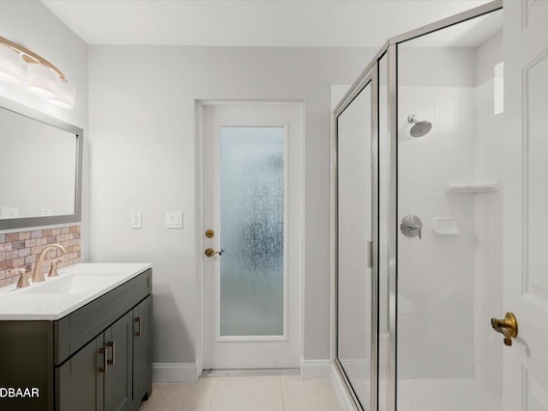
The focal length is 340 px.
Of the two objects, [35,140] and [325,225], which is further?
[325,225]

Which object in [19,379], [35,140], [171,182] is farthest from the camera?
[171,182]

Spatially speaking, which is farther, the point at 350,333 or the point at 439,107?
the point at 350,333

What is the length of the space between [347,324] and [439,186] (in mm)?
1154

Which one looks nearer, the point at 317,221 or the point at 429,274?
the point at 429,274

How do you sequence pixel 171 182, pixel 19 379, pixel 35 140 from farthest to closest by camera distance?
pixel 171 182
pixel 35 140
pixel 19 379

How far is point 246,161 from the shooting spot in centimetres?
263

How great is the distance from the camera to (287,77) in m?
2.50

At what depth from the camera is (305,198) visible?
2521 mm

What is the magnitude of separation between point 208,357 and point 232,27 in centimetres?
238

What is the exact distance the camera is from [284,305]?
2656mm

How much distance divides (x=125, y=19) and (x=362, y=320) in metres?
2.30

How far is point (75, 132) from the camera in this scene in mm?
2251

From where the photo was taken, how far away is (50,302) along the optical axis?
1401 millimetres

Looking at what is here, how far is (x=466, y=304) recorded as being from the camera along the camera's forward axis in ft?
4.47

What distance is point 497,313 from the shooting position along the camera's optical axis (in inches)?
49.4

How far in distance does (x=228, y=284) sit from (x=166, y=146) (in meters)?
1.14

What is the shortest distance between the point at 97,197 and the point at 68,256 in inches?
18.5

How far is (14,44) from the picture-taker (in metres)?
1.70

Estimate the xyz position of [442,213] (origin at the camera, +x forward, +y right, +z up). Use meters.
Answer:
(1.39, 0.68, -0.03)

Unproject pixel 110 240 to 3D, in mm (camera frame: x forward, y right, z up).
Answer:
(2483, -1193, -257)

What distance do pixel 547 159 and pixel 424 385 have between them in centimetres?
108

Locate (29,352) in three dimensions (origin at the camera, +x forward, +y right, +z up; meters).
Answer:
(1.27, -0.91, -0.55)
